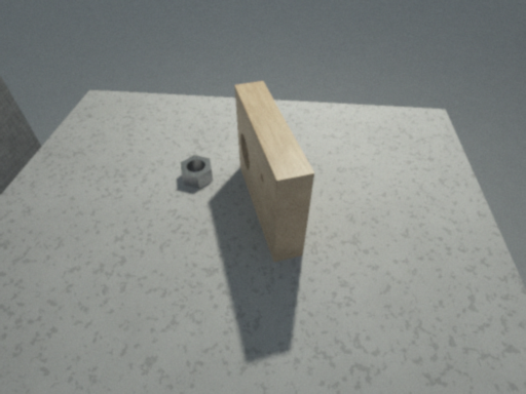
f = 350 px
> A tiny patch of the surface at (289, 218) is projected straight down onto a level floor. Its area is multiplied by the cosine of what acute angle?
90 deg
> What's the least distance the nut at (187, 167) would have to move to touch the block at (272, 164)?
3.9 cm
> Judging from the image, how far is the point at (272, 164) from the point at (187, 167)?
19.2 cm
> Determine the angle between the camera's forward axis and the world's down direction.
43 deg
